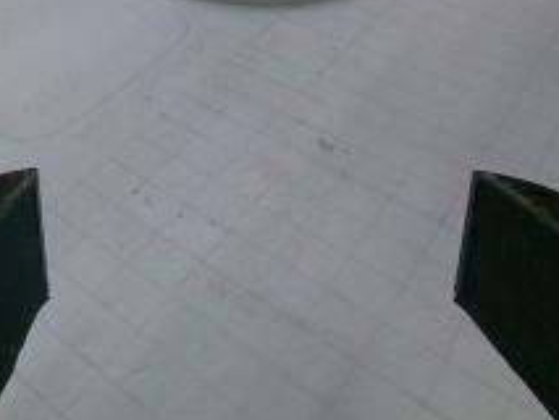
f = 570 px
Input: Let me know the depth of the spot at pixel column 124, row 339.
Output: About 0.207 meters.
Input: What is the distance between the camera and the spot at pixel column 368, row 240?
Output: I'd say 0.249 meters.
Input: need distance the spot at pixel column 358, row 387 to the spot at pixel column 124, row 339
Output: Somewhere around 0.085 meters.
